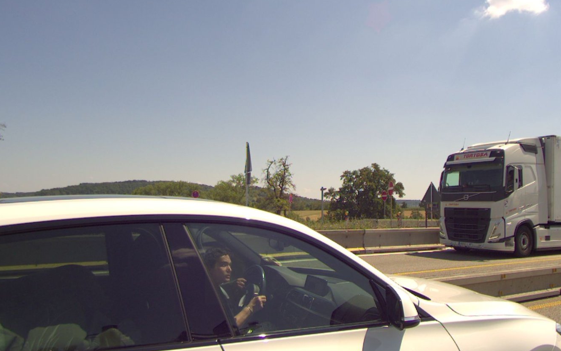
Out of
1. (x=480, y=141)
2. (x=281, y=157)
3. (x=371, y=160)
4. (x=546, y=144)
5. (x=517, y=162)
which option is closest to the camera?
(x=517, y=162)

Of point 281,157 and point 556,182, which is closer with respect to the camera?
point 556,182

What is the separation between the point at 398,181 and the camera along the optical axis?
2989 inches

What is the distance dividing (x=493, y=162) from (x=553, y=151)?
103 inches

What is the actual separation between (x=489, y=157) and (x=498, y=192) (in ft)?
3.95

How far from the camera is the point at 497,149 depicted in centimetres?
1404

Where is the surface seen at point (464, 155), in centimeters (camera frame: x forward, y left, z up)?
(1504, -659, 68)

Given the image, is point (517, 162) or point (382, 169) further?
point (382, 169)

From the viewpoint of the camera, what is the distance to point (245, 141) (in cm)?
1515

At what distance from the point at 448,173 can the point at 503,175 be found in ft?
6.67

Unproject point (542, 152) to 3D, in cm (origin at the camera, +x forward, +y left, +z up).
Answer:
(1467, -916, 74)

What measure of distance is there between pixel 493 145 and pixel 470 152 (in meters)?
0.77

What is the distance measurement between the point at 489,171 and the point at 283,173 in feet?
138

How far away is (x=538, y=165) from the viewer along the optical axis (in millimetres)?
14476

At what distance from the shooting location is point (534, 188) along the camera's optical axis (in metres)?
14.2

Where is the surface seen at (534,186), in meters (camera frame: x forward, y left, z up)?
(14.23, -8.65, -0.37)

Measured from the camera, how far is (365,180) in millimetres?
72056

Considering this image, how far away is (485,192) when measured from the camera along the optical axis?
14.0 meters

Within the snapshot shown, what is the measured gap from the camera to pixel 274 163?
57.8 m

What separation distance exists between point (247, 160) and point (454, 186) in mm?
7525

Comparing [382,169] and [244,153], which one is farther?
[382,169]

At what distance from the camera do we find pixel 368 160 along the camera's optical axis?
73.9 m

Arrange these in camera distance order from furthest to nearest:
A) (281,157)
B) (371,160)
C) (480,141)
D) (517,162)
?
(371,160)
(281,157)
(480,141)
(517,162)
